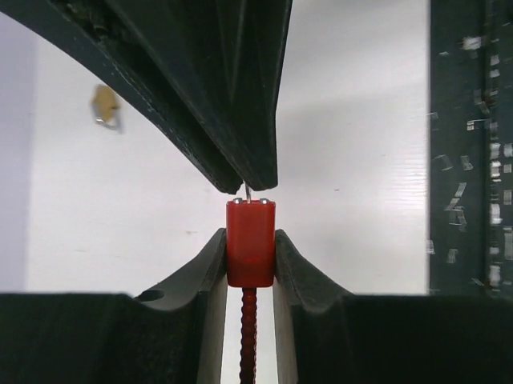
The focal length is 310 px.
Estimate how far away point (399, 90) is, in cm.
27.5
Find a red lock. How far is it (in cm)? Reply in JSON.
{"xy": [250, 219], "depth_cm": 11.0}
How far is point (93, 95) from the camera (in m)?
0.522
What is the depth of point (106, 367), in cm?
3.4
